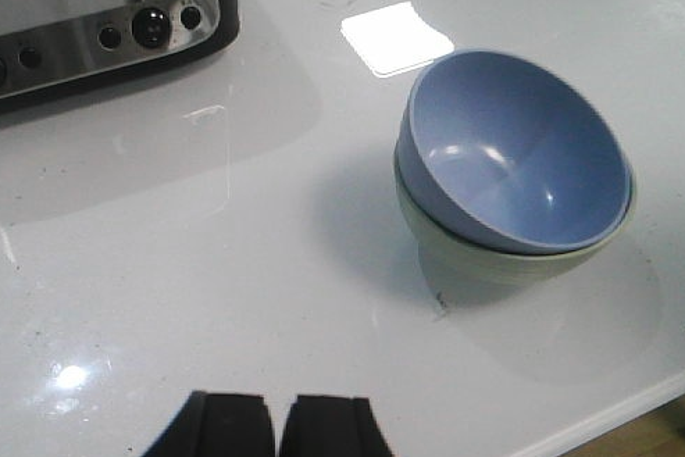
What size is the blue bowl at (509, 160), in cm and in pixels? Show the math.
Physical size ≈ 13.5 cm
Opposite edges: (403, 119), (630, 195)
Size in the image = √((630 - 403)² + (195 - 119)²) = 239 px
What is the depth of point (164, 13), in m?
0.48
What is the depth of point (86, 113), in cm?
50.3
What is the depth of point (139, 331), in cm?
39.4
